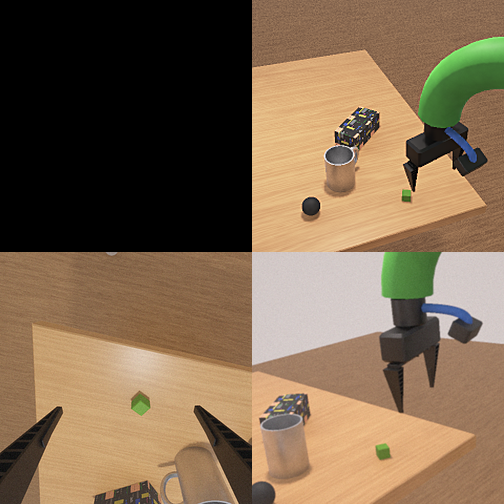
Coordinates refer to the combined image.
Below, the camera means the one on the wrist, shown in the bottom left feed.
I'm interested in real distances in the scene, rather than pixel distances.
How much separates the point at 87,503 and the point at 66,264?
1169 millimetres

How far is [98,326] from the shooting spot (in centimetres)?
113.8

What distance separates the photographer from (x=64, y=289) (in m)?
1.049

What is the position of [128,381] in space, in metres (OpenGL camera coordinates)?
(0.003, -0.006, -0.257)

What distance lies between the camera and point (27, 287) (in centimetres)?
105.5

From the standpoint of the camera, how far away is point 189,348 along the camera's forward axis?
1.171 m

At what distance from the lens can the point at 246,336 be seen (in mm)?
1115

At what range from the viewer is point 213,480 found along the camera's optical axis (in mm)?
252

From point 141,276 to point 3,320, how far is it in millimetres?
979

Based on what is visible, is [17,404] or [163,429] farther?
[17,404]

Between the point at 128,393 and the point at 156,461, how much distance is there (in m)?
0.168

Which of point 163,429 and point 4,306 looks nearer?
point 163,429

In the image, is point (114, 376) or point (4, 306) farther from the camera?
point (4, 306)

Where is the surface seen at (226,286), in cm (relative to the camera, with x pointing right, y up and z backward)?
(59.6, 54.8, -99.2)

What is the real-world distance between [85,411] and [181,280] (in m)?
1.033

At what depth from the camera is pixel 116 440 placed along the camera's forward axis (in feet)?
1.029

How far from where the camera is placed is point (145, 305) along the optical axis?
1063 millimetres
